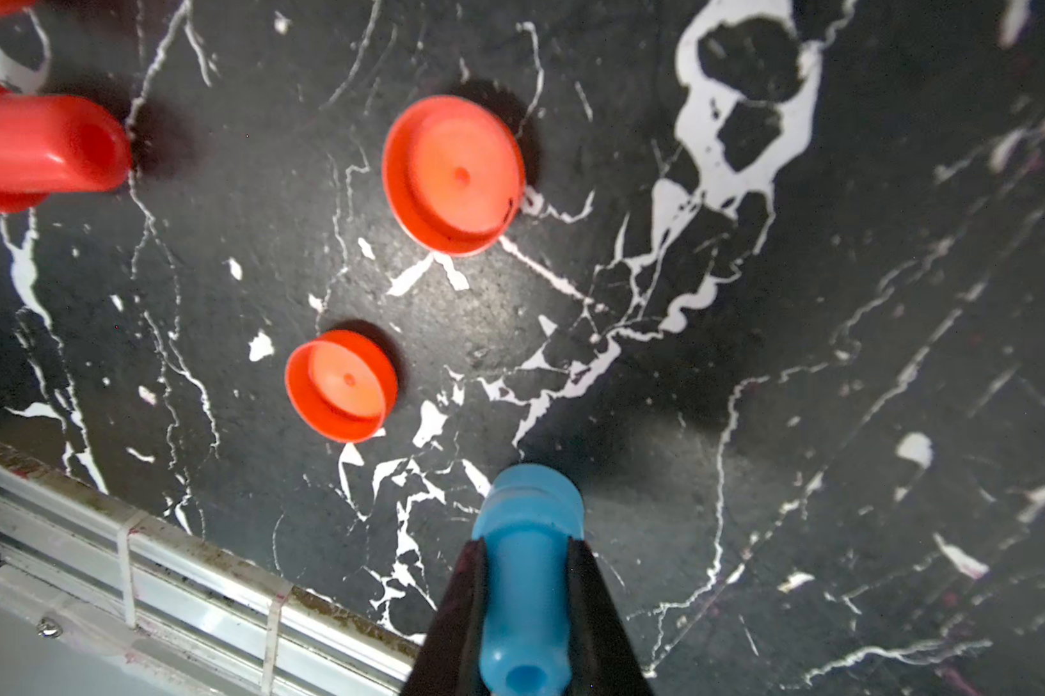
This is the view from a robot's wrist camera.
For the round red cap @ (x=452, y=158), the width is 3 centimeters.
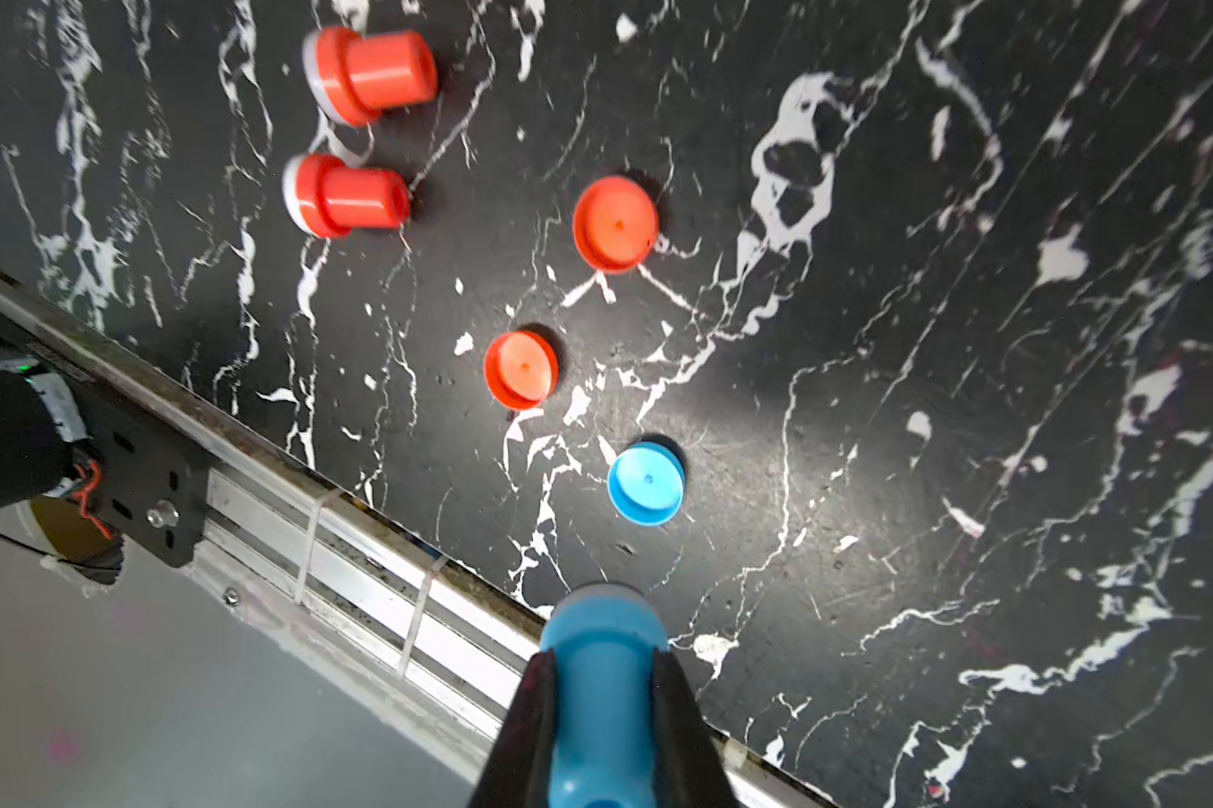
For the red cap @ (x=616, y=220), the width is 3 centimeters.
